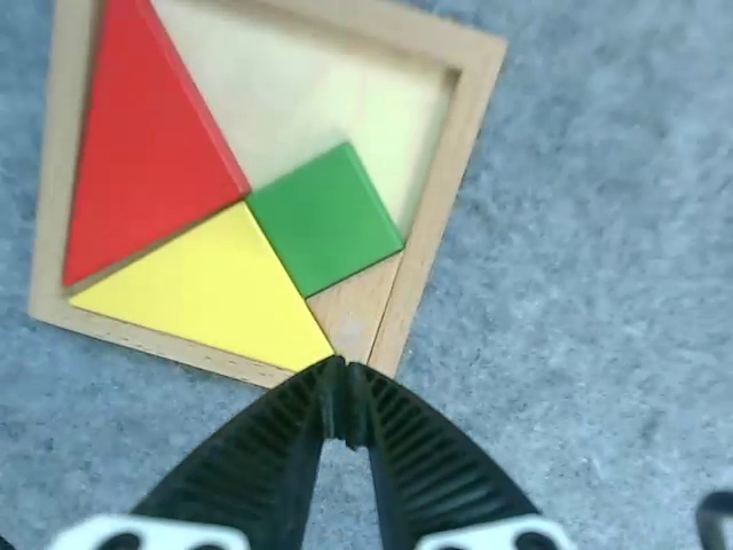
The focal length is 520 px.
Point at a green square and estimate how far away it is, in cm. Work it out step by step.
Location: (324, 218)
Edge pixels: (296, 169), (353, 274)
Span in pixels = √((353 - 296)² + (274 - 169)²) = 119 px
Physical span ≈ 3.6 cm
Depth = focal length × physical span / span in pixels = 520 × 3.6 / 119 = 15.7 cm
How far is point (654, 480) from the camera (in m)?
0.183
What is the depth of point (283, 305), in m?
0.161
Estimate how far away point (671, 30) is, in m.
0.143
